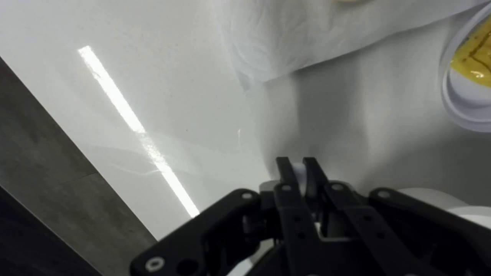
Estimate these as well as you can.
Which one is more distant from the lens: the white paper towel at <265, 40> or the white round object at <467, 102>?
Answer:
The white round object.
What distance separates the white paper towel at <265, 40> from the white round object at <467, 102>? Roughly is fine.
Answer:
146 millimeters.
